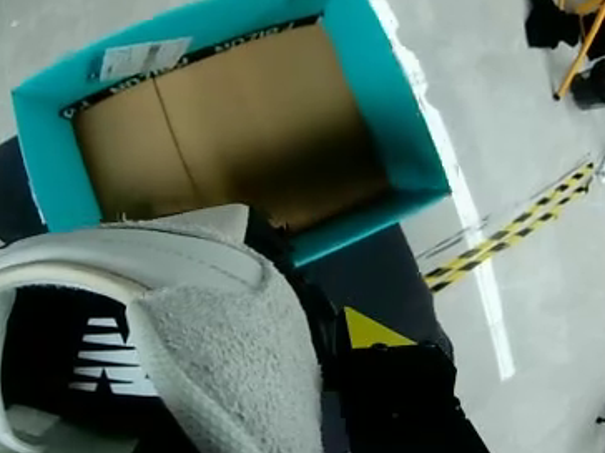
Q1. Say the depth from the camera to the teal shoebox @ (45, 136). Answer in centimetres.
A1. roughly 32.1 cm

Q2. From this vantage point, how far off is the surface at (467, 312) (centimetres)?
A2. roughly 141.5 cm

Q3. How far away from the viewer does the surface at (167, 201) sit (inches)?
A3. roughly 17.5 in

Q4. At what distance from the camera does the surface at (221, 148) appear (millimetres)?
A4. roughly 449 mm

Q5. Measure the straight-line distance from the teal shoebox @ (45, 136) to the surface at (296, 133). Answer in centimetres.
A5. roughly 32.7 cm

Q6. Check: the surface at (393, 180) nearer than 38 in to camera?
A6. yes

